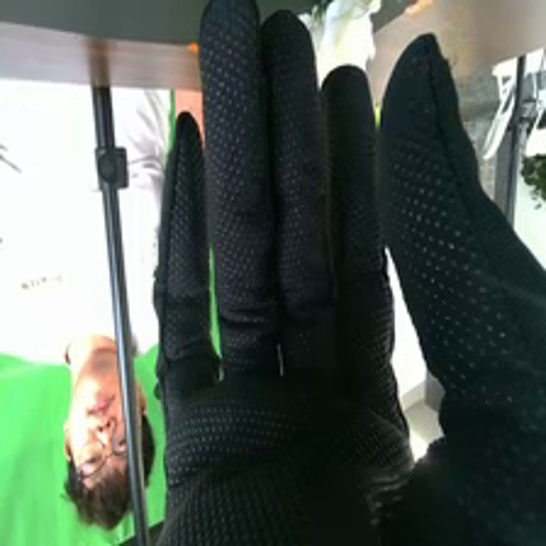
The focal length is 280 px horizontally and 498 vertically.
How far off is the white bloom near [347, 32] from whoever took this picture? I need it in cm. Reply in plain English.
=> About 17.9 centimetres from the camera.
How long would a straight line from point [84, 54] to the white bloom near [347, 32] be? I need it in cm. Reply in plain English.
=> roughly 23.2 centimetres
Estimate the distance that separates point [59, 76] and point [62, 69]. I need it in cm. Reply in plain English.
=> Around 3.0 centimetres.
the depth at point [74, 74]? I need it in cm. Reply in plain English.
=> Looks like 28.8 centimetres.
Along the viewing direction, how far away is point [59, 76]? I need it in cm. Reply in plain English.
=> Close to 29.5 centimetres.
